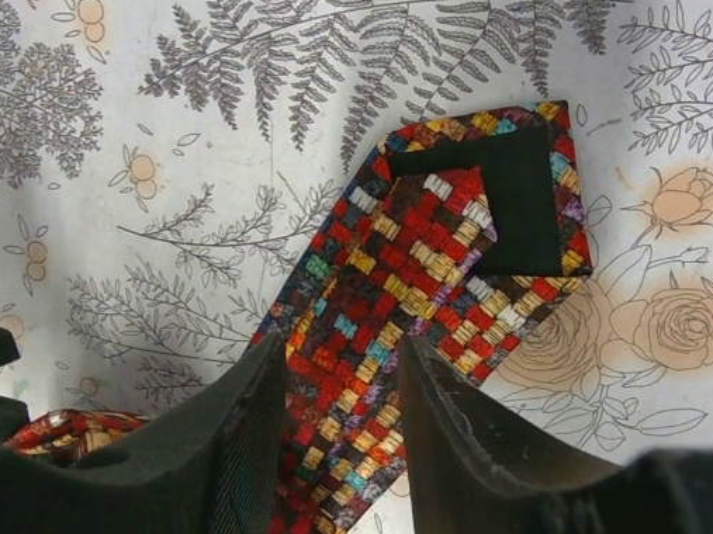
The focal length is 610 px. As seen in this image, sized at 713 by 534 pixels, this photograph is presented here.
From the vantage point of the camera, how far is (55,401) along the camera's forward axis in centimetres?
25.2

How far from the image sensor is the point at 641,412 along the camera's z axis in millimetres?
194

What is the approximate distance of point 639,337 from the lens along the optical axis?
7.52 inches

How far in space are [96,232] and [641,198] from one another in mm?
194

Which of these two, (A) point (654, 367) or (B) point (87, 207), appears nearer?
(A) point (654, 367)

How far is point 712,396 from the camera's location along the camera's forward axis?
188mm

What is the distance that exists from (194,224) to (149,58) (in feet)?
0.201

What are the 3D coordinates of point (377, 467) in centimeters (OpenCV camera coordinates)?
(0.7, 7.1, 21.3)

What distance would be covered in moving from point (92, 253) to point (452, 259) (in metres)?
0.142

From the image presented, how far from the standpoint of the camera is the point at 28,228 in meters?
0.242

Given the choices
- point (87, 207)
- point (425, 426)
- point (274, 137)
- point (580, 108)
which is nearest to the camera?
point (425, 426)

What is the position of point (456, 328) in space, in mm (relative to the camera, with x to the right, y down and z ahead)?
(32, 20, 196)

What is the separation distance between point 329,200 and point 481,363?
7.4 centimetres

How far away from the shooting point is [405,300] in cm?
19.0

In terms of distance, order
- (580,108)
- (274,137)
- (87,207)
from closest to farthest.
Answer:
(580,108)
(274,137)
(87,207)

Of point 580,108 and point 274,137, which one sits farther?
point 274,137

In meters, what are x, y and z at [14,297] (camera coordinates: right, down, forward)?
(-0.142, 0.013, 0.249)

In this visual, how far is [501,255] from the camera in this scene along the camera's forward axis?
18.7cm

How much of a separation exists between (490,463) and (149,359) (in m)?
0.192

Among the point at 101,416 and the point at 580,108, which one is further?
the point at 101,416

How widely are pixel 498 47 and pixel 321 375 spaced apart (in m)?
0.120

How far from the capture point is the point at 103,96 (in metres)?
0.224

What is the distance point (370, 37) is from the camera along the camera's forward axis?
19.7cm
